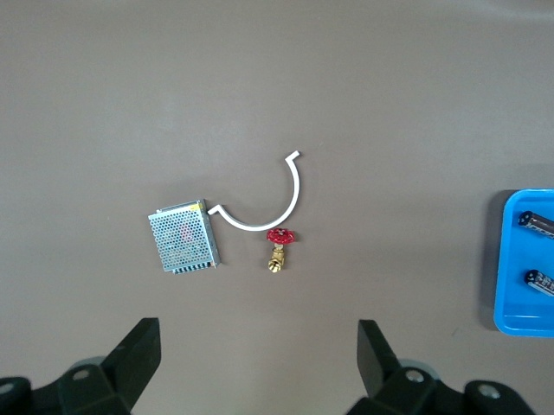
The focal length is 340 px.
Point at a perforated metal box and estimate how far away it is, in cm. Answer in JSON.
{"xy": [182, 228], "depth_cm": 61.1}
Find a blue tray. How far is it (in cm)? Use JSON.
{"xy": [524, 310], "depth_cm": 61.7}
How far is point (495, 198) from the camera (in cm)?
59.8
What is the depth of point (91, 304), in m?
0.688
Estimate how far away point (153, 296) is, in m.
0.675
